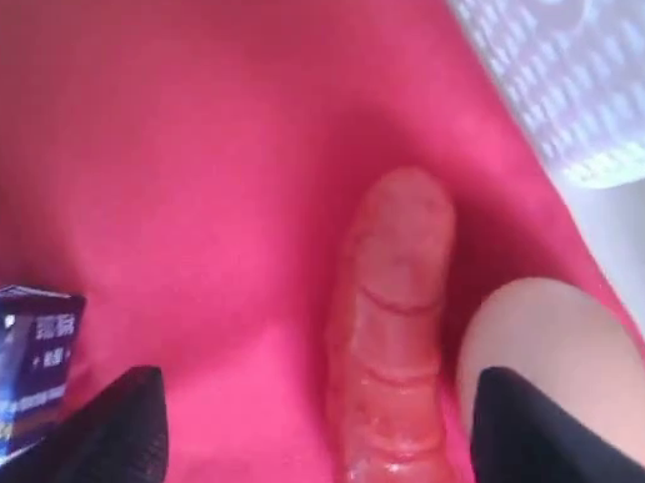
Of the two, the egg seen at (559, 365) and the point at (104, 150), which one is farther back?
The point at (104, 150).
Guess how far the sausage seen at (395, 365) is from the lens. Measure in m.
0.142 m.
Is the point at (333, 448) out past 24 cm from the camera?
Nope.
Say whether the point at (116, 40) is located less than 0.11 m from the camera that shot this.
Nope.
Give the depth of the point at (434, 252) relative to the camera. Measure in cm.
14.6 cm.
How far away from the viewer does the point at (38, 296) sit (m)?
0.141 m.
